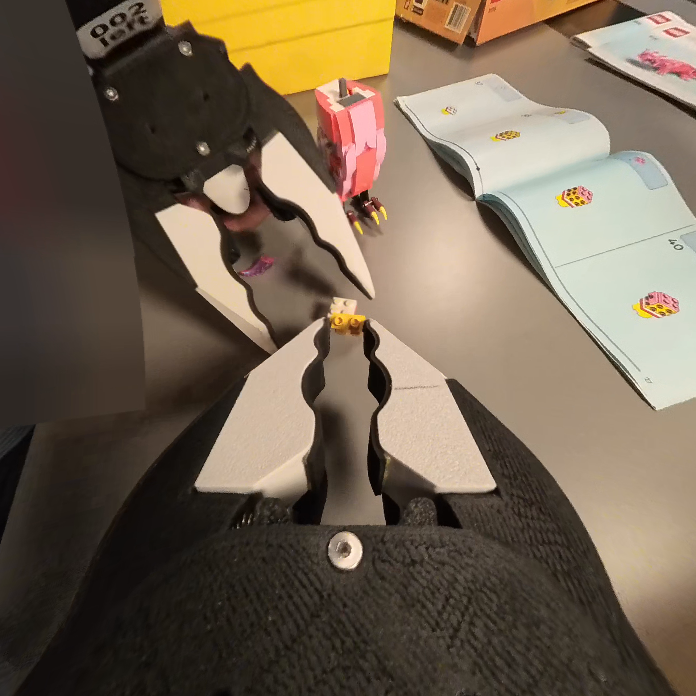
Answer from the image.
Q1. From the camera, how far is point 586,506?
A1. 5.6 inches.

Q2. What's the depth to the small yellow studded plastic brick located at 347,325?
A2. 5.7 inches.

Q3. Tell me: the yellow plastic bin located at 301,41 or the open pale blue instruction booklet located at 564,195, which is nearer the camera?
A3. The open pale blue instruction booklet.

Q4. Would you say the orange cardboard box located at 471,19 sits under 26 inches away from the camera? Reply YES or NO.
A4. YES.

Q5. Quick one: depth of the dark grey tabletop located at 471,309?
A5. 7.9 inches.

